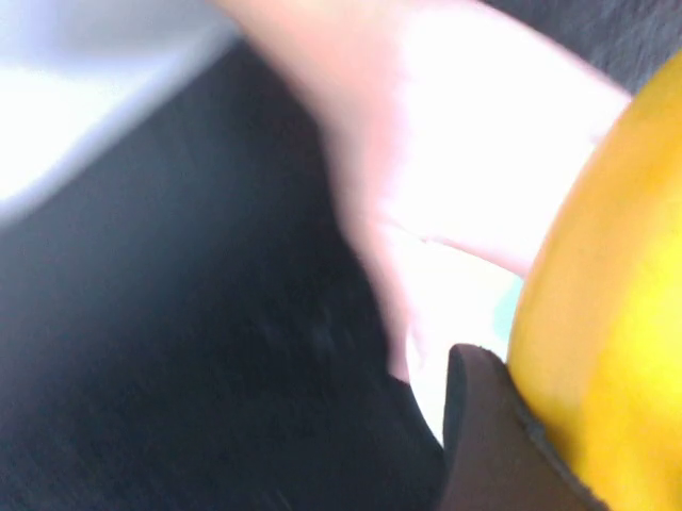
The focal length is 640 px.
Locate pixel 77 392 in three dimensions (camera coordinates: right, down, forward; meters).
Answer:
(-0.179, 0.085, 0.450)

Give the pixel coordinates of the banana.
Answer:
[618, 318]

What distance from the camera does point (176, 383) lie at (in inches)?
17.26

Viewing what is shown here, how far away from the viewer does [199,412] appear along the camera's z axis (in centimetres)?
43.5

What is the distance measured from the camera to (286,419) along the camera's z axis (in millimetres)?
426

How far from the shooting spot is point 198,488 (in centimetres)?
43.2

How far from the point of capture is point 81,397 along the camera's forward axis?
0.449 meters

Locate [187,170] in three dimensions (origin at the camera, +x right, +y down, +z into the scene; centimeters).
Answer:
(-10.3, -6.8, 44.3)

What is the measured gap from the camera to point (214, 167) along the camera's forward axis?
440mm

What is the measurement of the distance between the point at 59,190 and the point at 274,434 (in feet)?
0.752

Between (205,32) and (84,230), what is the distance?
16.1 centimetres

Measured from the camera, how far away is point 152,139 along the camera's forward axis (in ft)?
1.471

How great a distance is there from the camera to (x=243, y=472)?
0.429 metres

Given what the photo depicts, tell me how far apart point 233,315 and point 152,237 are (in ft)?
0.259

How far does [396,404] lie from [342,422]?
0.037 meters
